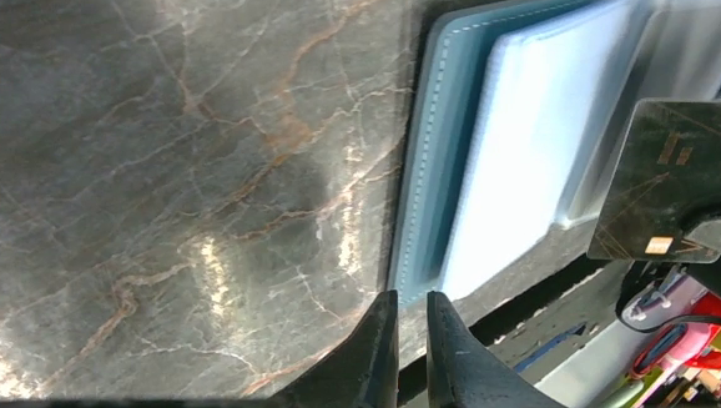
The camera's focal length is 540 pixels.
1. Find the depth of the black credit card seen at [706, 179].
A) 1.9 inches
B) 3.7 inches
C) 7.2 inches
C
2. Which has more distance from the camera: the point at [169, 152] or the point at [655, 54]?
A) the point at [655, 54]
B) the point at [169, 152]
A
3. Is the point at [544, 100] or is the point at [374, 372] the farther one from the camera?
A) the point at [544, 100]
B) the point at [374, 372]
A
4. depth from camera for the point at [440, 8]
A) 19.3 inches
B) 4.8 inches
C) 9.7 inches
B
